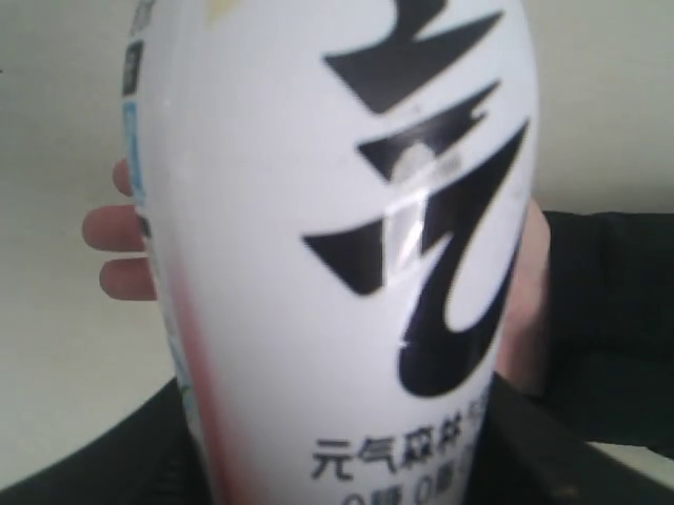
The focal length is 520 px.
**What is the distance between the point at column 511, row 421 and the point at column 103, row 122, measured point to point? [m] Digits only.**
0.265

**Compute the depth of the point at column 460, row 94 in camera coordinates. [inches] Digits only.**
2.6

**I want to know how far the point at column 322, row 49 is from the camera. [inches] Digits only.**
2.6

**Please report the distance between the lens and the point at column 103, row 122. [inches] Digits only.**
11.1

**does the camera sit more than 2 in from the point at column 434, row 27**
yes

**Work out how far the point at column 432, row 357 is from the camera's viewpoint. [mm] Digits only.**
74

